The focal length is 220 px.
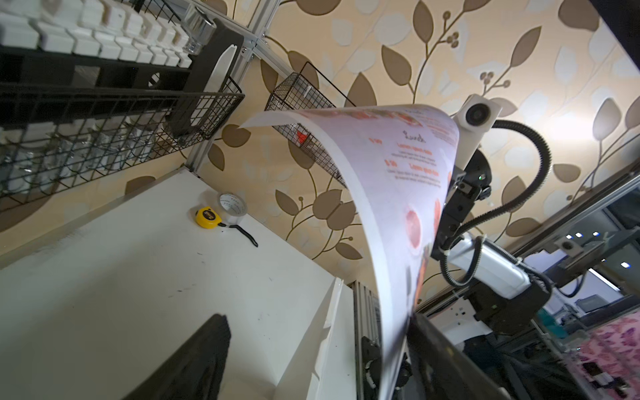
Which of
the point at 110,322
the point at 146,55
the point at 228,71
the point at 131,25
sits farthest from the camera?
the point at 110,322

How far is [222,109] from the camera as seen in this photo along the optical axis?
0.987 feet

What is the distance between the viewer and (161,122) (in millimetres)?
218

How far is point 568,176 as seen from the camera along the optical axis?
65.2 centimetres

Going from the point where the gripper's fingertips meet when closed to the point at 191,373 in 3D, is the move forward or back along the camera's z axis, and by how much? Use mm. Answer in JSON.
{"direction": "back", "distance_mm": 27}

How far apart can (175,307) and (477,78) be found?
87.4cm

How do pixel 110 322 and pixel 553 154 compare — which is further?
pixel 553 154

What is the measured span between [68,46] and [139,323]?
434mm

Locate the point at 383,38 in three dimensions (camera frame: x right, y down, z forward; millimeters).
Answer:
(166, -394, 581)

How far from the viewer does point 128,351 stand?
359 mm

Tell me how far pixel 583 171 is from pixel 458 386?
0.93m

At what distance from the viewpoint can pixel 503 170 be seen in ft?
2.20

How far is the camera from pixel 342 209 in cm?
79.5

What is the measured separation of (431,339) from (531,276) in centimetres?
47.0

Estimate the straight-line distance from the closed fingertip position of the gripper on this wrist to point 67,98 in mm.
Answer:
186

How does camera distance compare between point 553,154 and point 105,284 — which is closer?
point 105,284

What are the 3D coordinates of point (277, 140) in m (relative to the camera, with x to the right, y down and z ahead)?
(-0.136, -0.181, 0.727)

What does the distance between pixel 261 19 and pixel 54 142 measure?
1.960 ft

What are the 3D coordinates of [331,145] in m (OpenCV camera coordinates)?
(0.004, -0.018, 0.080)

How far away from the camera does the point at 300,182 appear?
773 millimetres

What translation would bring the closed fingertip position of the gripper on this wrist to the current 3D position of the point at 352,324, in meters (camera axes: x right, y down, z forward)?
(0.106, 0.328, 0.629)

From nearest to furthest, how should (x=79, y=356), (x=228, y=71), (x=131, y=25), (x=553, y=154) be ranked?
(x=131, y=25) < (x=228, y=71) < (x=79, y=356) < (x=553, y=154)

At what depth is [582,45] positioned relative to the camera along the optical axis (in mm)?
534

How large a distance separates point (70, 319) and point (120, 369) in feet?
0.35

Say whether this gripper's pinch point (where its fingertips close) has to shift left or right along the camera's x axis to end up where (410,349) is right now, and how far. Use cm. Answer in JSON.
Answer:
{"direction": "right", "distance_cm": 3.8}

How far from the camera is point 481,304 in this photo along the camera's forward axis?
1.446ft

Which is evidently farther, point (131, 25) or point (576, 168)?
point (576, 168)
